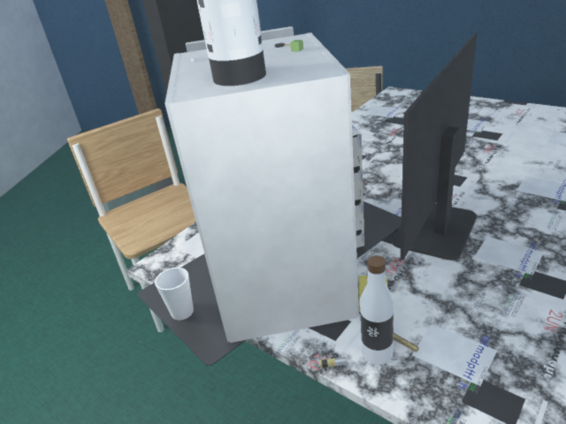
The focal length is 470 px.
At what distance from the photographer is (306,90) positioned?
28.33 inches

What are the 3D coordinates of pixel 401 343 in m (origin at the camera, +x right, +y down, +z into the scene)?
(0.234, 0.258, 0.924)

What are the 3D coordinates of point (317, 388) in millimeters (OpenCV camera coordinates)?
(131, 678, 1806)

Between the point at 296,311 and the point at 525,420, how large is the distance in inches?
17.32

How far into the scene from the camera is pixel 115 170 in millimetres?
2132

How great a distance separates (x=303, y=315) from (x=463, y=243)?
18.13 inches

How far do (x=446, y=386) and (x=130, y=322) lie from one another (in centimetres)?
172.3

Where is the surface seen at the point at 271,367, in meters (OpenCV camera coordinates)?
(-0.049, 0.634, 1.911)

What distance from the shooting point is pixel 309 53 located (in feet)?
2.77

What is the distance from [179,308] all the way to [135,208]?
1.27m

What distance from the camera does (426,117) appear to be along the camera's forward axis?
36.17 inches

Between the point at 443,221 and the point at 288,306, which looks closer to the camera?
the point at 288,306

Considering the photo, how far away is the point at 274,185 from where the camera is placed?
0.80m

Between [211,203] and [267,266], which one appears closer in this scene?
[211,203]

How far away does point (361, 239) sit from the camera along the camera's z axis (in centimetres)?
118.9

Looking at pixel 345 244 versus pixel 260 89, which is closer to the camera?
pixel 260 89

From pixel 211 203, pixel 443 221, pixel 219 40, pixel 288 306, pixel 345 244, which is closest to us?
pixel 219 40

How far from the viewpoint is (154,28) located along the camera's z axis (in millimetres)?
2319

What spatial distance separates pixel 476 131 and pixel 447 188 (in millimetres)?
681

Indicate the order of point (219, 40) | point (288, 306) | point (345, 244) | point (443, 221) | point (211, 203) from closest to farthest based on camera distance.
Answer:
1. point (219, 40)
2. point (211, 203)
3. point (345, 244)
4. point (288, 306)
5. point (443, 221)

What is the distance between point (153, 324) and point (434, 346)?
158.3 centimetres

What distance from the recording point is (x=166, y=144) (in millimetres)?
2216

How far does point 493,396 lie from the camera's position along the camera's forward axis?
81.6 centimetres
